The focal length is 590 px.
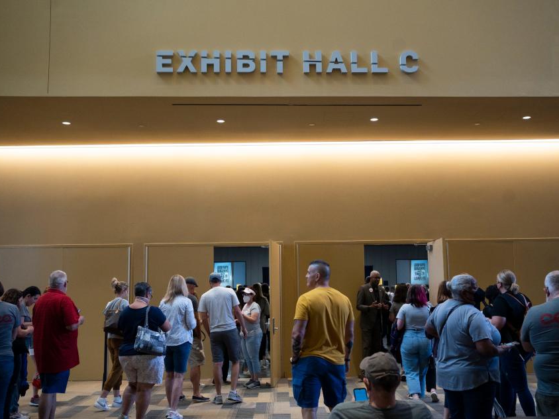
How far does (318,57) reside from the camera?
7.41 meters

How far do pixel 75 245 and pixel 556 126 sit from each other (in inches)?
312

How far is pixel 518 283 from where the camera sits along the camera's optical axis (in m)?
9.52

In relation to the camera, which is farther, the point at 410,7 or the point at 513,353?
the point at 410,7

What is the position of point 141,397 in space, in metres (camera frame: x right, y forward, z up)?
(-1.35, 5.79, -1.83)

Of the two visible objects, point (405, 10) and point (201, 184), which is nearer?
point (405, 10)

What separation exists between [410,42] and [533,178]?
4072 mm

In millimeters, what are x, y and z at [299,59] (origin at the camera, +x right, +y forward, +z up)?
(247, 7473, 1890)

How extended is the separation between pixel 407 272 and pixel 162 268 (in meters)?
5.19

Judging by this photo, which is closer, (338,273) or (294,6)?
(294,6)

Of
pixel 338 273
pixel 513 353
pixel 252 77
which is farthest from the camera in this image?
pixel 338 273

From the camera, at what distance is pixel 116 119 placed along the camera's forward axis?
27.5ft

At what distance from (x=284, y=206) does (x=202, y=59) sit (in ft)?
11.1

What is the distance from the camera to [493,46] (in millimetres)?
7522

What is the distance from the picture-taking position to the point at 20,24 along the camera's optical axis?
738 cm

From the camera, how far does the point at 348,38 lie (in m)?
7.54

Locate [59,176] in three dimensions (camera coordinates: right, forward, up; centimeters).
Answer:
(-374, 1016, 56)

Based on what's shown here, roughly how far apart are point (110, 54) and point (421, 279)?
7673 millimetres

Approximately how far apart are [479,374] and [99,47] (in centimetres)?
579

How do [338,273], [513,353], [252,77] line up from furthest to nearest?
[338,273] > [252,77] > [513,353]

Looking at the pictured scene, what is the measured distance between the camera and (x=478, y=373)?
420cm

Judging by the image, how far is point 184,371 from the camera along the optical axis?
667 centimetres

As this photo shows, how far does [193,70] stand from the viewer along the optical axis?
24.1 ft
